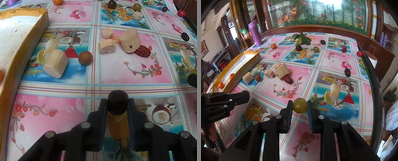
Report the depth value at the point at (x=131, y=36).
From the viewpoint of this photo, the point at (x=131, y=36) is 179 millimetres away.
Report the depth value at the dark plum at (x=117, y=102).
From the viewpoint of this photo, the dark plum at (x=117, y=102) is 109 millimetres away.
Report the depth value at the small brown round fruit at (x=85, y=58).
From the viewpoint of this photo, the small brown round fruit at (x=85, y=58) is 172 millimetres away.
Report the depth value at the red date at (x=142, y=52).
From the viewpoint of this photo, the red date at (x=142, y=52) is 193 millimetres away.
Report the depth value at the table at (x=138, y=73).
From the viewpoint of this photo, the table at (x=138, y=73) is 186 millimetres away.
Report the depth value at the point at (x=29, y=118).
From the viewpoint of this photo, the point at (x=29, y=118) is 138 millimetres away.
